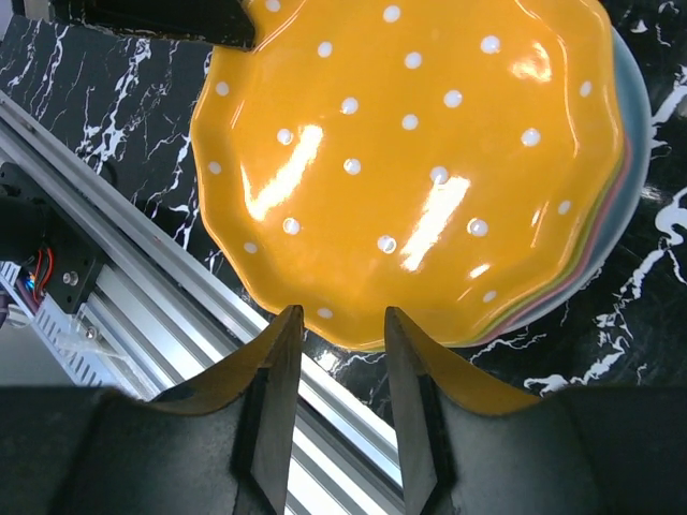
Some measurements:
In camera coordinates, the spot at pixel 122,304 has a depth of 37 cm.
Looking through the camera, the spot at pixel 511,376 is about 23 cm away.
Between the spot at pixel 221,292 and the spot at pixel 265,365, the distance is 24 cm.
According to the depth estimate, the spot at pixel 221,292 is 32 cm from the camera.
